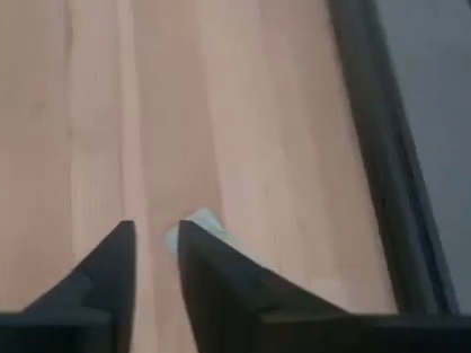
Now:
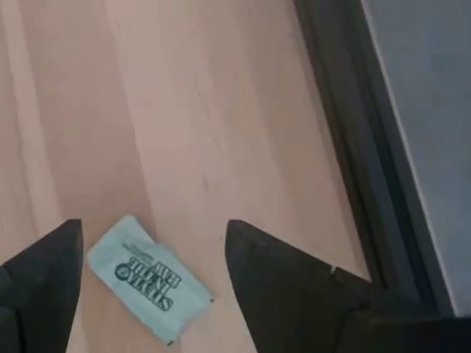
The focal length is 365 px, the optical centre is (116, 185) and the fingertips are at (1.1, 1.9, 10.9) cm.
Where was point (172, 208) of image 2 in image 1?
[238, 204]
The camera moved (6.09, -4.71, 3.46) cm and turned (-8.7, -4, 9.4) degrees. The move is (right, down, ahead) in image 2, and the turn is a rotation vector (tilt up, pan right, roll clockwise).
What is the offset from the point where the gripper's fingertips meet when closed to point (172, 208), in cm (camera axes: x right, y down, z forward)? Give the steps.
In image 1: (238, 204)
Lens distortion: small
With the camera's turn undone = (238, 204) rotated by (8.7, 4, -9.4) degrees = (265, 125)
Shift in x = 265 − 172 = 93 px
Pixels from centre = 265 − 116 = 149 px
Depth = (focal length × move right − pixels from centre × move ahead) ÷ shift = (365 × 6.09 − 149 × 3.46) ÷ 93 = (2222.85 − 515.54) ÷ 93 = 1707.31 ÷ 93 = 18.4 cm
Right of the camera = (x − centre x) × depth ÷ focal length = (172 − 116) × 18.4 ÷ 365 = 2.8 cm
Down from the camera = (y − centre y) × depth ÷ focal length = (208 − 185) × 18.4 ÷ 365 = 1.2 cm
From the fingertips = (right, down, depth) − fingertips = (2.8, 1.2, 18.4) − (1.1, 1.9, 10.9) = (1.7, -0.7, 7.5) cm
Would the fingertips close on that exact spot? no
